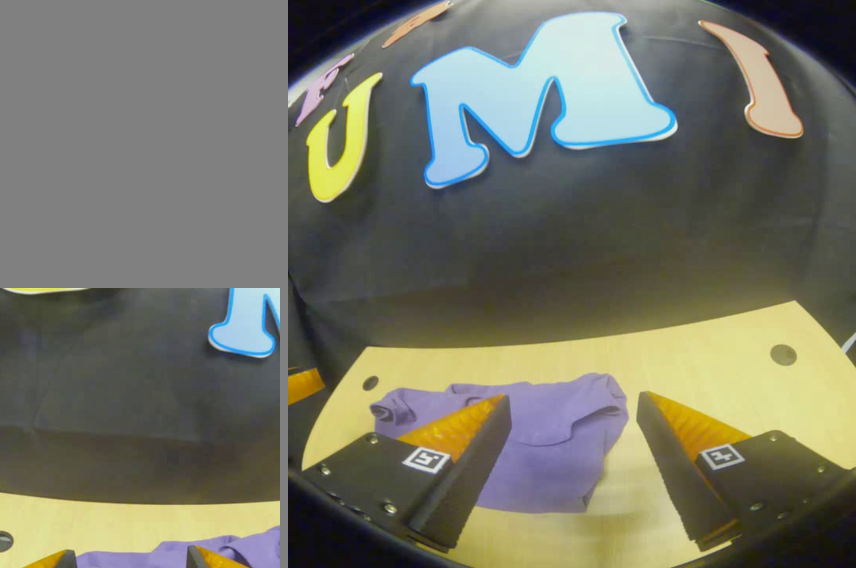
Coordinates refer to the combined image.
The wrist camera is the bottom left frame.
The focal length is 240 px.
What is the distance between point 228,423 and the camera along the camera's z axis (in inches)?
16.88

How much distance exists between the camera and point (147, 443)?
0.434 m

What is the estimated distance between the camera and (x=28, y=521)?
1.254 feet

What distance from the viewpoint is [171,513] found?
46.1 centimetres

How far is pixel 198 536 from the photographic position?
40.2 cm

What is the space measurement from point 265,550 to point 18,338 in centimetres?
63.5

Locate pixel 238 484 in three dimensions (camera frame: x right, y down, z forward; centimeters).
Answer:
(22.2, 13.8, 48.4)

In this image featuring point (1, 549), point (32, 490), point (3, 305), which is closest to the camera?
point (1, 549)

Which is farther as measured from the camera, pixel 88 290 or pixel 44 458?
pixel 44 458

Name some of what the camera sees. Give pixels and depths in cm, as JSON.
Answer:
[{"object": "pale wooden table", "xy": [42, 526], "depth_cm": 37.7}]

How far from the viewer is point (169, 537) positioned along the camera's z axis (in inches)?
15.57

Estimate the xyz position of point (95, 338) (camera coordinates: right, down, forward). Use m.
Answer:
(-0.074, -0.177, 0.378)

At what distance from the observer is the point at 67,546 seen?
0.344 m

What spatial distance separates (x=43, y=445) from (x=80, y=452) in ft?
0.246

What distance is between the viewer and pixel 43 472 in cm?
44.8

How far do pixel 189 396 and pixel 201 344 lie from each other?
106 mm

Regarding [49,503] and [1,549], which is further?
[49,503]

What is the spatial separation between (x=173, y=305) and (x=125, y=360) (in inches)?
5.61
